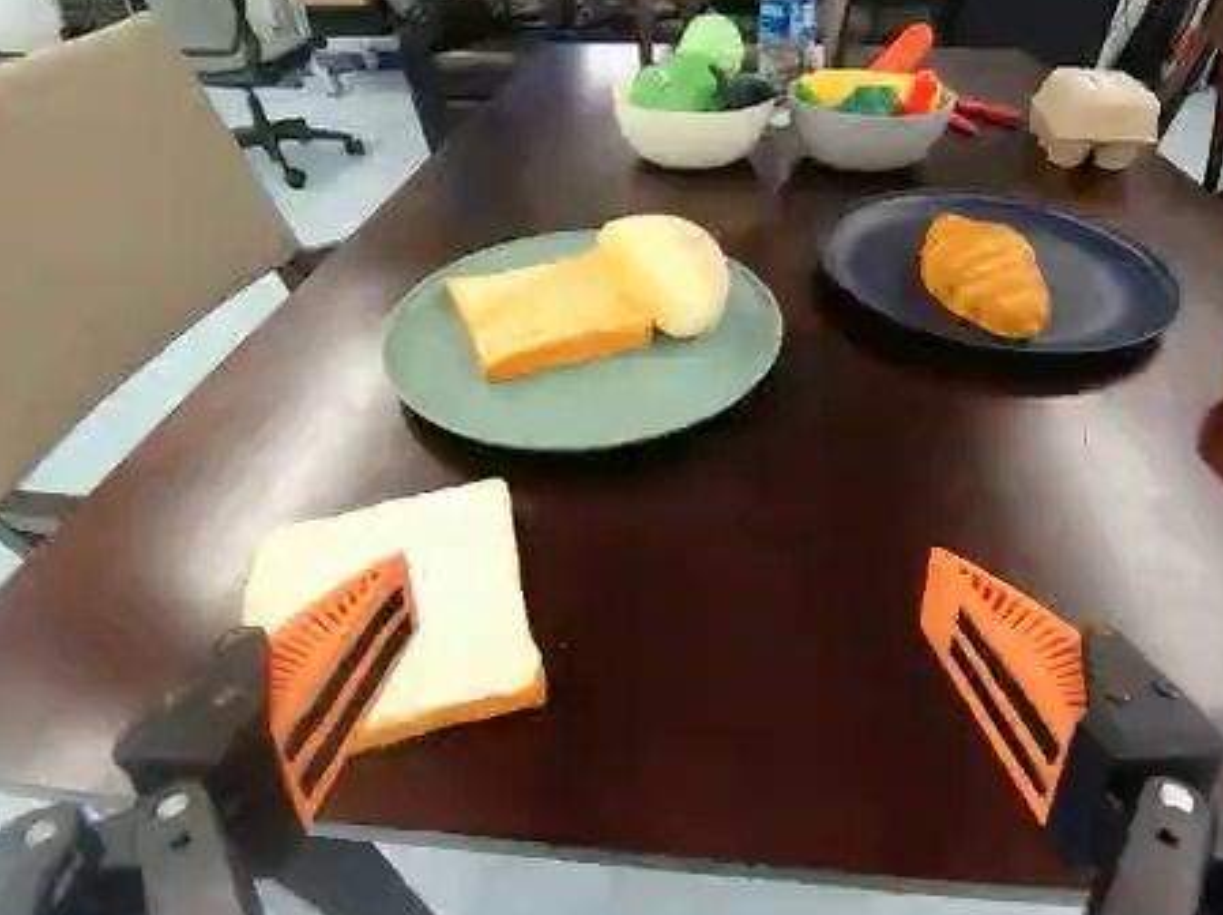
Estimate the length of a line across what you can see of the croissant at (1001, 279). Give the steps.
Real size ~ 9.0 cm
Edge pixels: (918, 263), (1046, 289)
Apparent size = sqrt((1046 - 918)**2 + (289 - 263)**2) = 131 px
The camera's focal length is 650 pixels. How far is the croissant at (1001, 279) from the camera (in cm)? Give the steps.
Depth = focal length * real size / apparent size = 650 * 9.0 / 131 = 44.7 cm
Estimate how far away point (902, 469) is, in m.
0.352
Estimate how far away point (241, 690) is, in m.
0.116
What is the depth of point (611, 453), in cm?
36.1
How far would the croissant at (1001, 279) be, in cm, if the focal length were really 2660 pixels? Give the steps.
Depth = focal length * real size / apparent size = 2660 * 9.0 / 131 = 182.7 cm
